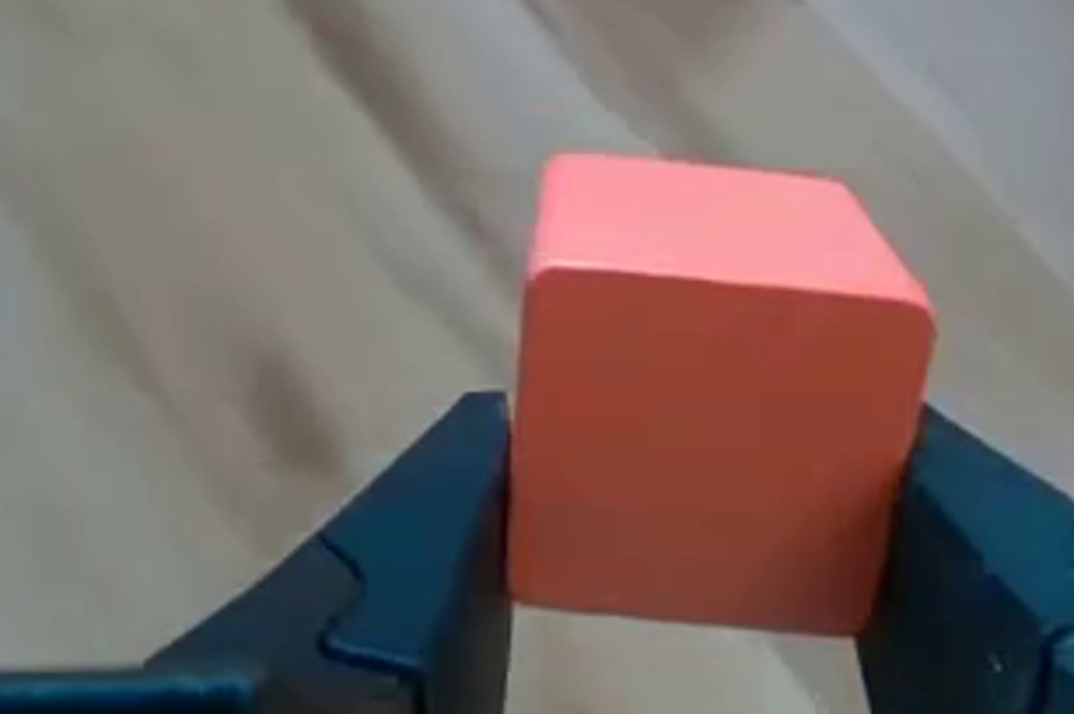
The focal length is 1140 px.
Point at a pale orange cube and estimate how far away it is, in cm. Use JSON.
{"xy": [725, 309], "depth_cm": 8.3}
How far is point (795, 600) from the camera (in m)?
0.089
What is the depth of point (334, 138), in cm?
26.1
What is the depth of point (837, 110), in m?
0.215
